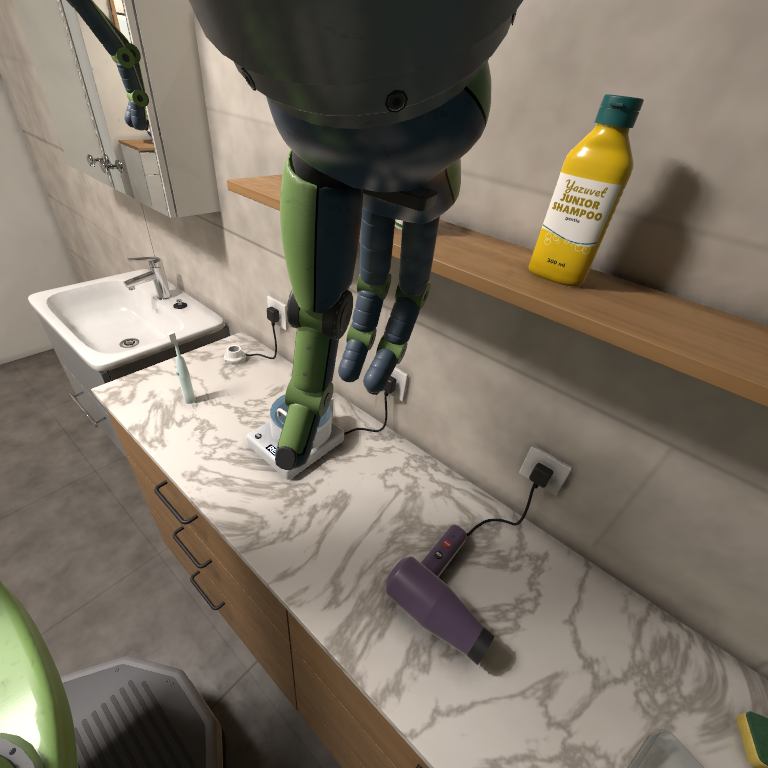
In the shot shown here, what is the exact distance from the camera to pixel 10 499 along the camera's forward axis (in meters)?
1.721

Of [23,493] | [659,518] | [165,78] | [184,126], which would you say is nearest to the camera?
[659,518]

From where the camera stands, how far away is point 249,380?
3.875 feet

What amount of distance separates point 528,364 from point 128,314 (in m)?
1.619

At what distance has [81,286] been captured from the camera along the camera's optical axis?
1.523 meters

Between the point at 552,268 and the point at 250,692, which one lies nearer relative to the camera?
the point at 552,268

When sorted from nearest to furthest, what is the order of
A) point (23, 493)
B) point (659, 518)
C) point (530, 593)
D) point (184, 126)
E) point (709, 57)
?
point (709, 57) < point (659, 518) < point (530, 593) < point (184, 126) < point (23, 493)

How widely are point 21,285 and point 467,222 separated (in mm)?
2781

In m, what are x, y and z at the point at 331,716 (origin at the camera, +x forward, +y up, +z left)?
(0.900, -0.756, 0.119)

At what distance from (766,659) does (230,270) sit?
1.545 meters

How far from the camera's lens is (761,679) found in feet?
2.260

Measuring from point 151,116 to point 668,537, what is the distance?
1.410m

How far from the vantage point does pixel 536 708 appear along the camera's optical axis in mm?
622

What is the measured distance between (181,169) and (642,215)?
3.510 feet

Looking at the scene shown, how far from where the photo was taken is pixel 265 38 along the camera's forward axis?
0.061m

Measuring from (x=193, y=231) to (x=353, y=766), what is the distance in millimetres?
1600

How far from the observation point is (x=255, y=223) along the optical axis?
1.089 metres

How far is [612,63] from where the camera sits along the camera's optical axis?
48.8cm

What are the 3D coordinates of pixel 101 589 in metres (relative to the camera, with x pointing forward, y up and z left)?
(1.478, -0.767, 1.055)

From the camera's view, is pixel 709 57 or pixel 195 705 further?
pixel 195 705

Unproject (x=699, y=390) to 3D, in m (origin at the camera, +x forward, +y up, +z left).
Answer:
(0.575, -0.009, -0.458)

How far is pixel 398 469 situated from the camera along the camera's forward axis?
973 mm
